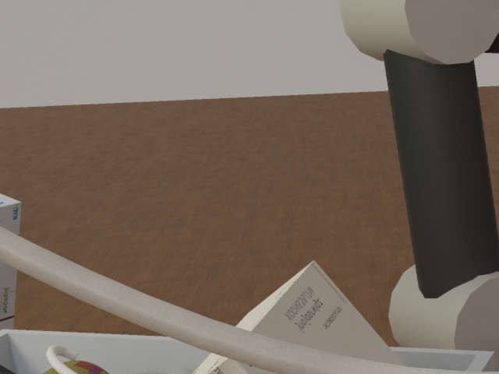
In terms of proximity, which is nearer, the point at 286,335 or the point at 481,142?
the point at 286,335

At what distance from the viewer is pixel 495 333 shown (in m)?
1.265

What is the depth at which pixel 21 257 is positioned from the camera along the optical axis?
1.507 feet

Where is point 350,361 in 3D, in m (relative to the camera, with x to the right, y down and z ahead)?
(0.032, 0.056, 0.432)

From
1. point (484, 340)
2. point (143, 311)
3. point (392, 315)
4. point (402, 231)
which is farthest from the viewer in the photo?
point (402, 231)

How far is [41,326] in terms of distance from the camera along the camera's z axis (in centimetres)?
181.1

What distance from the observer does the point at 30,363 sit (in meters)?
1.084

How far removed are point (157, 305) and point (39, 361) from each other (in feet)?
2.149

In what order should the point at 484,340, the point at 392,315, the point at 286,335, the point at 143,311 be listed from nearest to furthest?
the point at 143,311 < the point at 286,335 < the point at 484,340 < the point at 392,315

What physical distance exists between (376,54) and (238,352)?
87.1 centimetres

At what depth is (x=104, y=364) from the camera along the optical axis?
3.483 feet

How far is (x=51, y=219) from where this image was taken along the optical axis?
267.8 cm

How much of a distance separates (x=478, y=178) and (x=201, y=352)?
36.5 cm

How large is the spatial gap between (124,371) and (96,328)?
2.415ft

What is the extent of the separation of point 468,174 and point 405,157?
2.45 inches

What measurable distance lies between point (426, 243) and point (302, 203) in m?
1.440

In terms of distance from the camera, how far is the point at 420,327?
4.256ft

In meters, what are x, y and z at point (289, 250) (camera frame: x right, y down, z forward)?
(0.067, 0.106, 2.242)

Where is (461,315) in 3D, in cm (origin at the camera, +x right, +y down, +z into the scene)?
(19.6, 11.9, 124.7)

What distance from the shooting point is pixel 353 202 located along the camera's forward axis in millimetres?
2692

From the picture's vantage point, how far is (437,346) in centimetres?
127.8

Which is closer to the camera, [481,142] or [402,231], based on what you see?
[481,142]

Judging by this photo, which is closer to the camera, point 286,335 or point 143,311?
point 143,311
